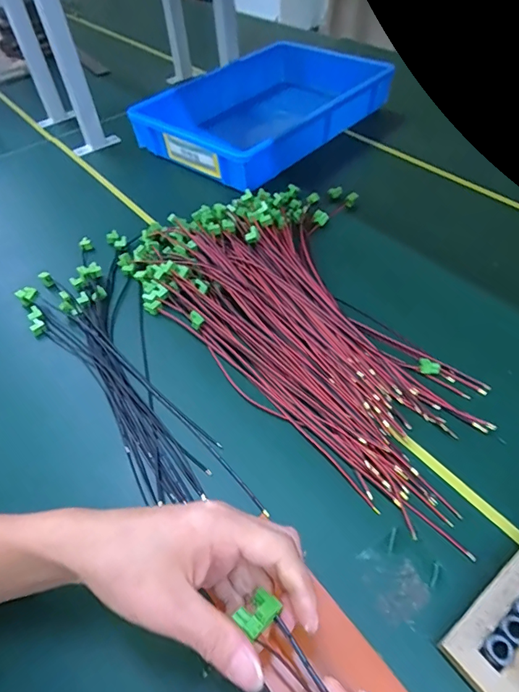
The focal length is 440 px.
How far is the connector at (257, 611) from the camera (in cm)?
27.1
